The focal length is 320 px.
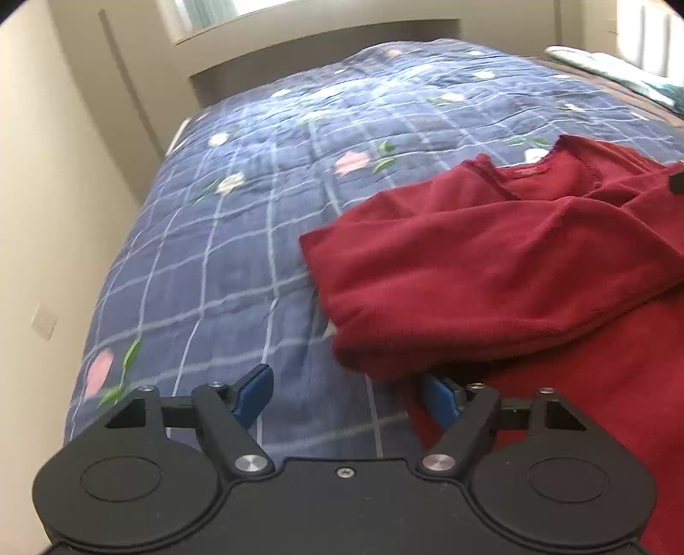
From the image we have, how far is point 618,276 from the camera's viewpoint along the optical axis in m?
0.161

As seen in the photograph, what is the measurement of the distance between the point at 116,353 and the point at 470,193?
34.1 cm

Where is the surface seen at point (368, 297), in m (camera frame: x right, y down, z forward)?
(0.012, 0.001, 0.176)

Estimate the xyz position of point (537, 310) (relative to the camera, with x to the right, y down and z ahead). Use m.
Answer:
(0.110, 0.008, 0.162)

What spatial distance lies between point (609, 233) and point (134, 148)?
179.4 cm

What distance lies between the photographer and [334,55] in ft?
4.540

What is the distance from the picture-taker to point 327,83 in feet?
2.239

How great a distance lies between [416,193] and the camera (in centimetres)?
26.9

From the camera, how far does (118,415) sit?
0.240 ft

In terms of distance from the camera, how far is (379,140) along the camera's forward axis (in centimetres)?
37.7

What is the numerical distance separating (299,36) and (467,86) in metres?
1.053

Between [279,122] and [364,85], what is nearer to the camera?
[279,122]

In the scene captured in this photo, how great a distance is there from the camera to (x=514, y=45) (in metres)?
1.182

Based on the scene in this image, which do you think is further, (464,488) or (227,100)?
(227,100)

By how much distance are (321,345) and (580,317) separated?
0.531ft

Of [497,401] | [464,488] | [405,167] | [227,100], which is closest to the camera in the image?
[464,488]

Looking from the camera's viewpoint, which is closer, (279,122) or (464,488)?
(464,488)

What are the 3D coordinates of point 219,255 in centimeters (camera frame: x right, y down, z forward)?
(-11.9, -3.9, 28.3)

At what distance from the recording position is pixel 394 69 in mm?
679

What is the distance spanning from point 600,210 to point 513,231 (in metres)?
0.078

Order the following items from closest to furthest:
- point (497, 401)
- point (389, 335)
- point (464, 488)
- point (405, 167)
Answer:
point (464, 488), point (497, 401), point (389, 335), point (405, 167)

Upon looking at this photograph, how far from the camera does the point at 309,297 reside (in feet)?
0.756

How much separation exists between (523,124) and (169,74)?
147.2 cm
